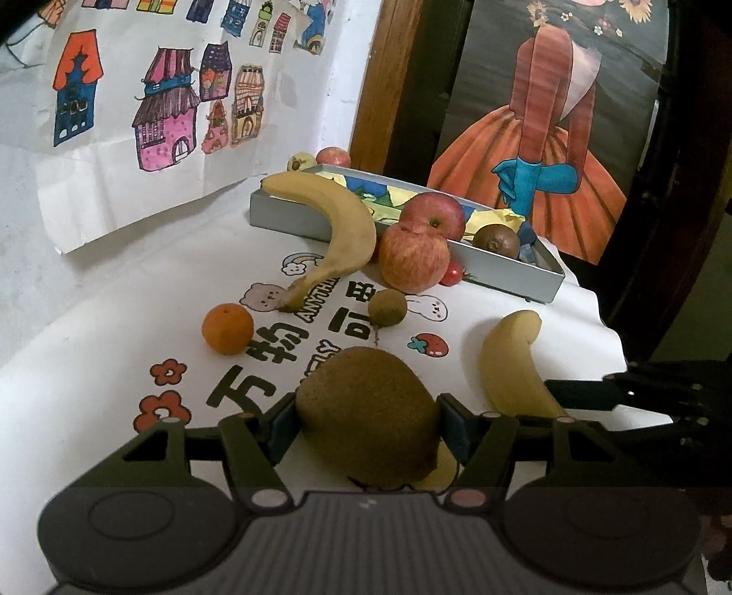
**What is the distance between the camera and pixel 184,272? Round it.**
~25 centimeters.

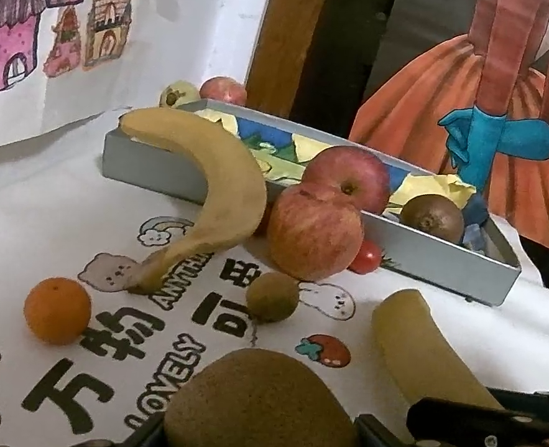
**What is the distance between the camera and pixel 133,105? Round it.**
~50 centimeters.

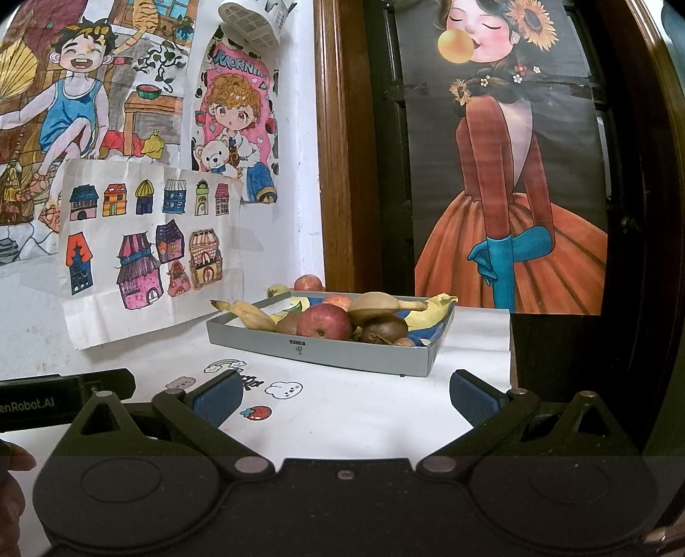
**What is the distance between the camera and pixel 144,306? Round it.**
~41 centimeters.

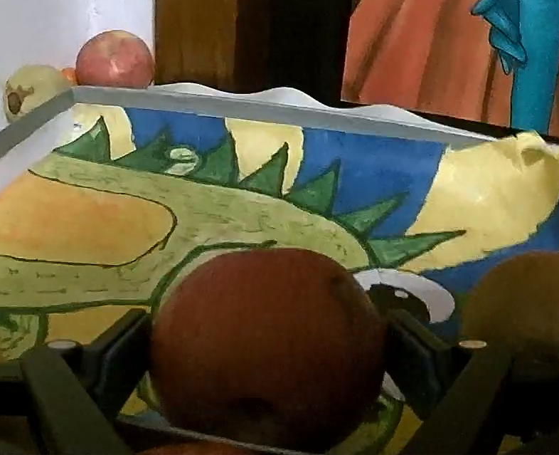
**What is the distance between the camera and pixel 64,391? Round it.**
~8 centimeters.

